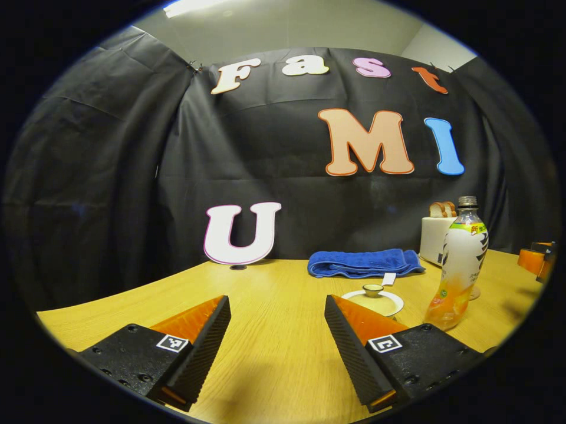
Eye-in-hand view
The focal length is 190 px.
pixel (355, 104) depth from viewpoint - 0.66 metres
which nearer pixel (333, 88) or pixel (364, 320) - pixel (364, 320)
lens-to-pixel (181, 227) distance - 0.74 metres
